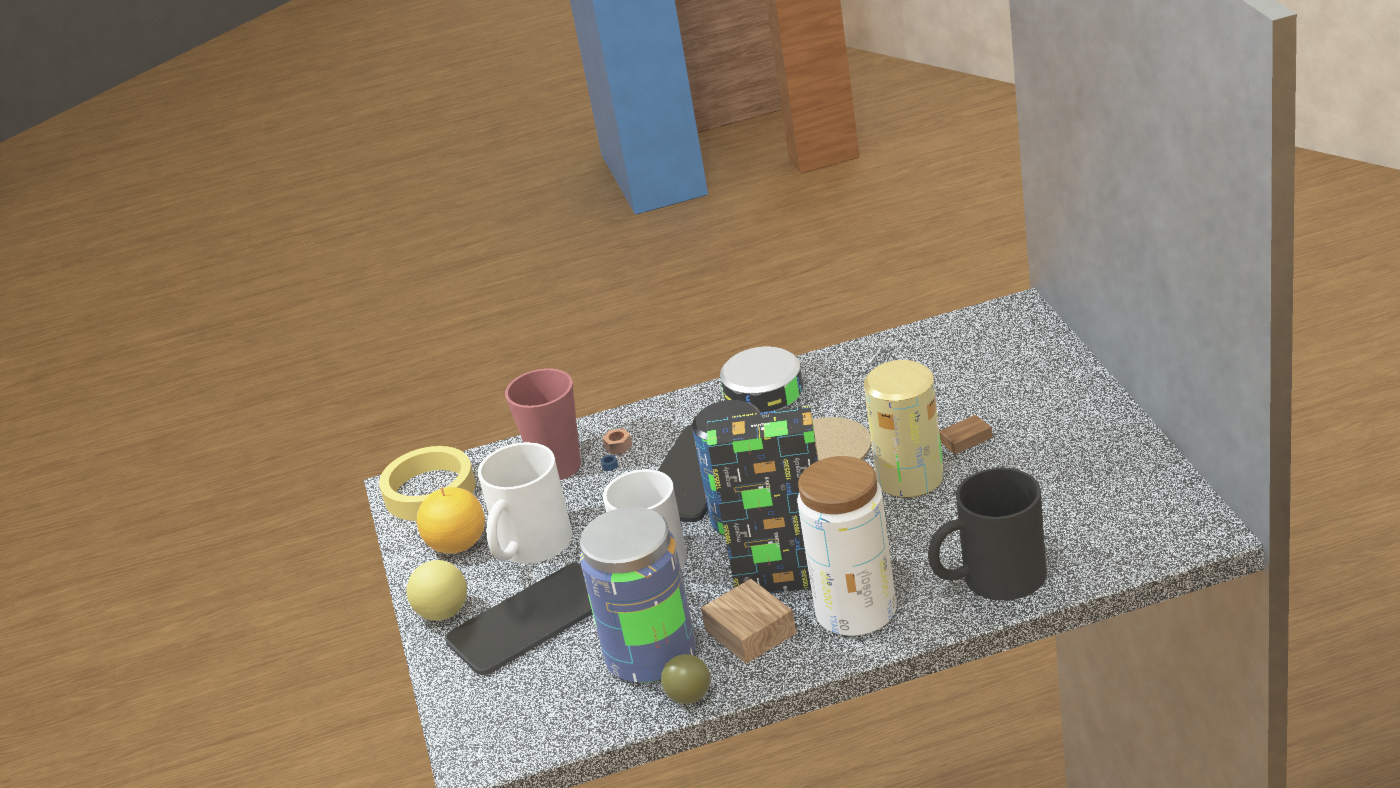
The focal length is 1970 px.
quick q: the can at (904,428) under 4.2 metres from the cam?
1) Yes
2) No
1)
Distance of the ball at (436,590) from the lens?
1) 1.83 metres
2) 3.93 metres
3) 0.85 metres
1)
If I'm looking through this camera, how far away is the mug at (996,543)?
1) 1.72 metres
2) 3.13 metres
1)
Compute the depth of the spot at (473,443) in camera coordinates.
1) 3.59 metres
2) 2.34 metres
1)
